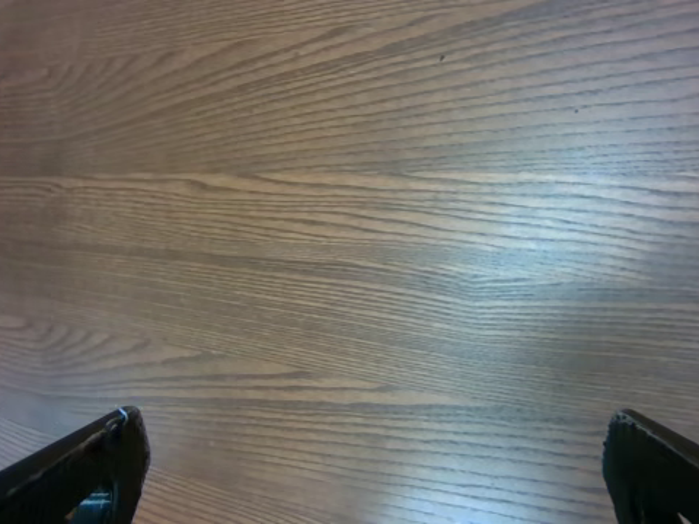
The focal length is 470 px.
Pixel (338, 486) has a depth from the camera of 38 centimeters.
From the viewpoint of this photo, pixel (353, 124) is 38 centimeters away.
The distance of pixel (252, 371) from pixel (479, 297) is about 21 centimeters.
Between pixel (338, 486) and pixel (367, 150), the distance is 27 centimeters.
